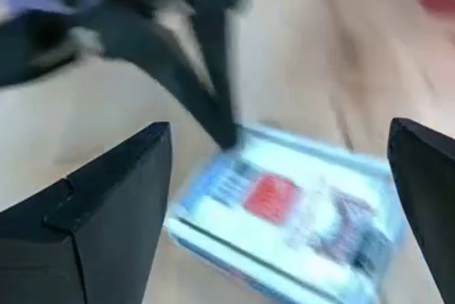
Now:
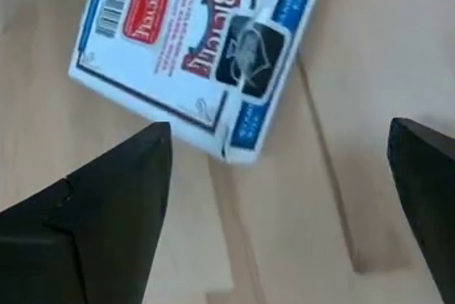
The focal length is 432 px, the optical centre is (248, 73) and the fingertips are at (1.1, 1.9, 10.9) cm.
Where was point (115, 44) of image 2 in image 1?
[233, 213]
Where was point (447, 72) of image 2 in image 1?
out of view
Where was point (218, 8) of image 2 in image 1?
[352, 218]
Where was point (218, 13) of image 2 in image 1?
[352, 222]
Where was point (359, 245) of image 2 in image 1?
out of view
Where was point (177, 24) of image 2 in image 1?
[309, 218]
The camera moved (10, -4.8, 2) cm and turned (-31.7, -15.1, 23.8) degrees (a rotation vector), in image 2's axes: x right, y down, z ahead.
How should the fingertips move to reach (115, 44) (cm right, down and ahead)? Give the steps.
Match in image 1: (233, 213)
Lens distortion: small
With the camera's turn undone = (233, 213) rotated by (31.7, 15.1, -23.8) degrees = (356, -57)
Disparity in x = 356 - 115 = 241 px
Pixels from centre = 356 - 248 = 108 px
Depth = (focal length * move right - pixels from centre * move ahead) / disparity = (432 * 10 - 108 * 2) / 241 = (4320 - 216) / 241 = 4104 / 241 = 17.0 cm
Right of the camera = (x - centre x) * depth / focal length = (115 - 248) * 17.0 / 432 = -5.2 cm
Down from the camera = (y - centre y) * depth / focal length = (44 - 73) * 17.0 / 432 = -1.1 cm
From the fingertips = (right, down, depth) - fingertips = (-5.2, -1.1, 17.0) - (1.1, 1.9, 10.9) = (-6.3, -3.0, 6.1) cm
Between the fingers? no
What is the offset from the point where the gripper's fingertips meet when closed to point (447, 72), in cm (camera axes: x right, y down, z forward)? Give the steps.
Match in image 1: out of view, so can't triangulate
Depth: about 12.6 cm
Right of the camera = (x - centre x) * depth / focal length = (447 - 248) * 12.6 / 432 = 5.8 cm
Down from the camera = (y - centre y) * depth / focal length = (72 - 73) * 12.6 / 432 = 0.0 cm
From the fingertips = (right, down, depth) - fingertips = (5.8, 0.0, 12.6) - (1.1, 1.9, 10.9) = (4.7, -1.9, 1.7) cm
Between the fingers? no
